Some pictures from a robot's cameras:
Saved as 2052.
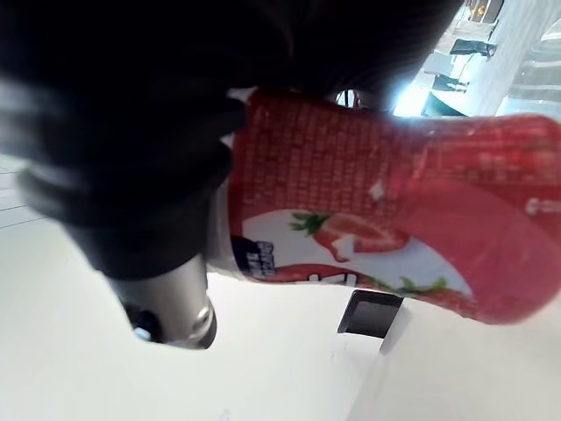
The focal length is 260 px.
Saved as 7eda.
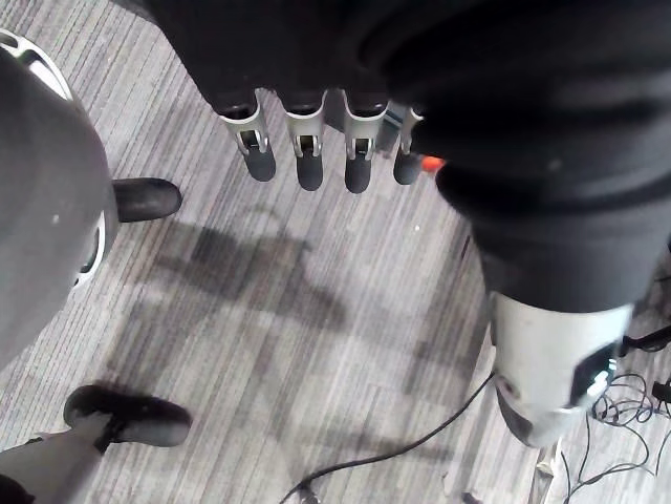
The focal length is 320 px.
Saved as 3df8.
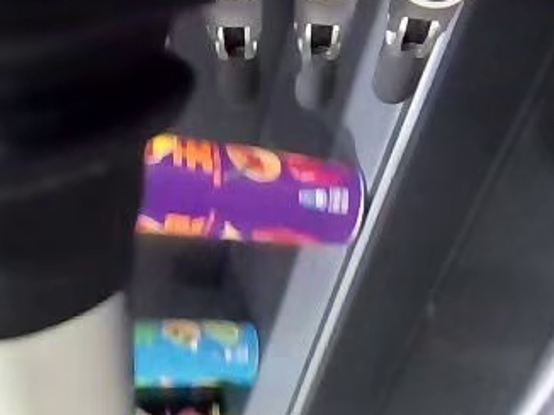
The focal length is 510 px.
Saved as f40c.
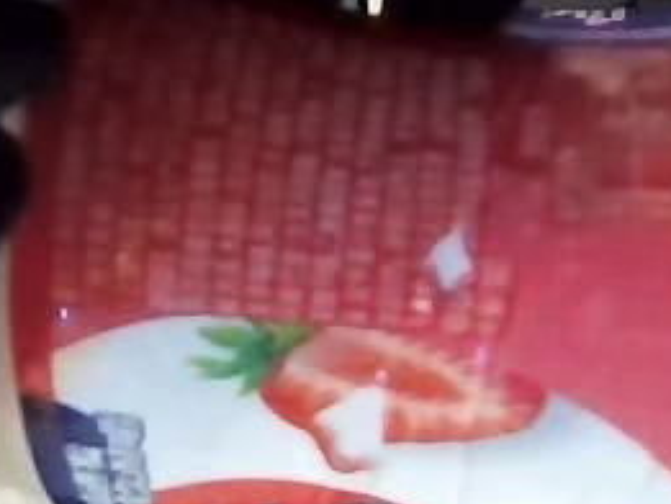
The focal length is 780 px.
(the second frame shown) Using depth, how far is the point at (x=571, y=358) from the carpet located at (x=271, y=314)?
56.3 cm
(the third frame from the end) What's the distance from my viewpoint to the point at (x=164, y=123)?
53.3 cm
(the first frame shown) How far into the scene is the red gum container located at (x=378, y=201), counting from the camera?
7.0 cm
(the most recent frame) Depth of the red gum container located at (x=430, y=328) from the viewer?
7.1 cm
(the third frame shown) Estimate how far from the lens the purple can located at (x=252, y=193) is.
36.5 cm
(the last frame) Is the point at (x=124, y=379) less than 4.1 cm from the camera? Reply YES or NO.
NO
